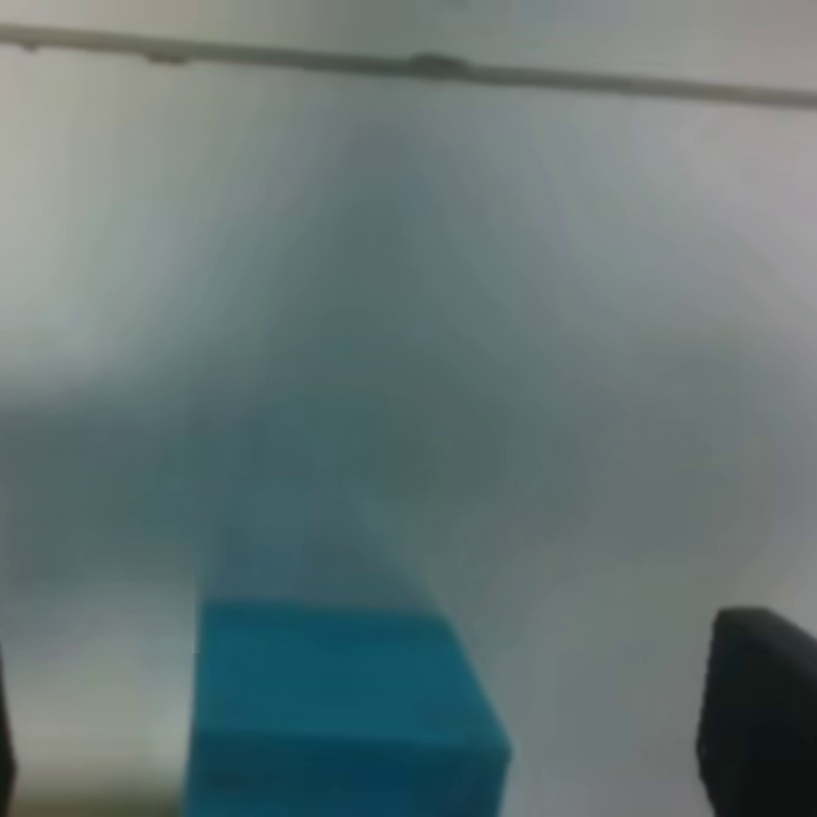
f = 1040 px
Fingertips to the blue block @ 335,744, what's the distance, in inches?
0.6 inches
